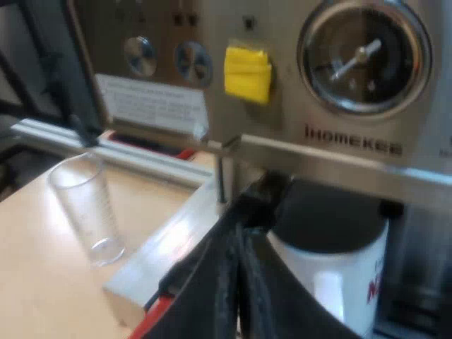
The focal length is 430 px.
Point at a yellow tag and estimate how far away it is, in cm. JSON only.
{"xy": [248, 73], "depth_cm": 17.1}
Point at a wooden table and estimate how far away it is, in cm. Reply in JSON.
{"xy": [42, 282], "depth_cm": 47.3}
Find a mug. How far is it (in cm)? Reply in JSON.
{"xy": [332, 275], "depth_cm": 25.4}
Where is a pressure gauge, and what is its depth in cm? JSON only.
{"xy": [360, 56], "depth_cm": 15.0}
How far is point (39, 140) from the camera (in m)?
0.71
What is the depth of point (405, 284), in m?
0.34
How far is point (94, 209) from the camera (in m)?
0.43
